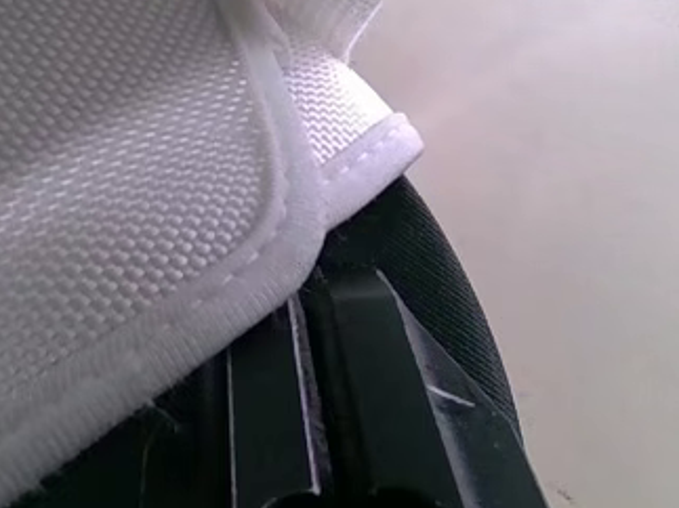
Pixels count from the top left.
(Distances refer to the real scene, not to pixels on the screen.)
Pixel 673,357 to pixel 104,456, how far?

Looks like 99 millimetres.

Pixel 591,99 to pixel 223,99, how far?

Looks like 120 millimetres.

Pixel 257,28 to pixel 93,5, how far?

Looks like 17 millimetres.

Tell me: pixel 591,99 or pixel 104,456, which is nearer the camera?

It's pixel 104,456.

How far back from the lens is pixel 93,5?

It's roughly 79 millimetres from the lens.

